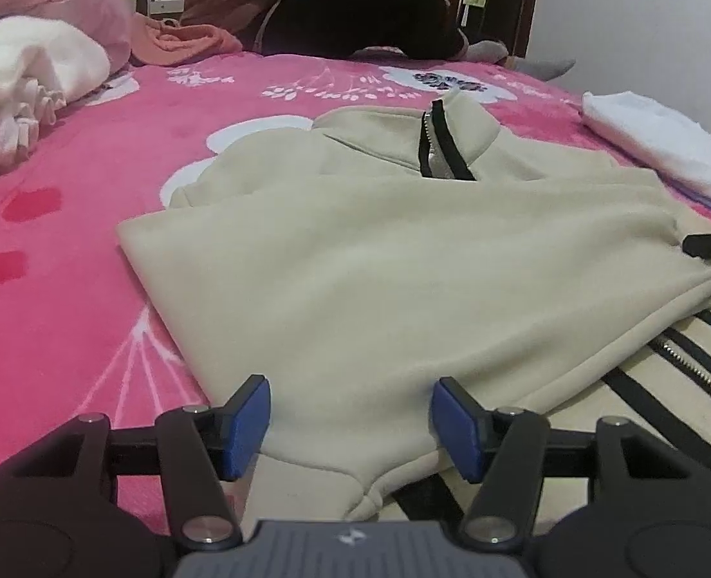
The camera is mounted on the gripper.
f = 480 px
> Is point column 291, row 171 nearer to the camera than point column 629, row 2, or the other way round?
The nearer one is point column 291, row 171.
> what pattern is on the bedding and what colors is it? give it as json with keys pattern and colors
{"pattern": "floral", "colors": ["pink", "white", "red"]}
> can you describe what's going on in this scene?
a gripper with two blue-padded fingers is over a cream garment with a zip, which lies partly folded on a bright pink floral bed cover. there are other soft fabric items around it, including white and pink ones on the left and a white one on the right. a dark shape and a pale wall are visible in the background.
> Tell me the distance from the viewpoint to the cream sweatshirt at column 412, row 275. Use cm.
Around 20.3cm.
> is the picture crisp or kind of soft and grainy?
a bit soft and grainy
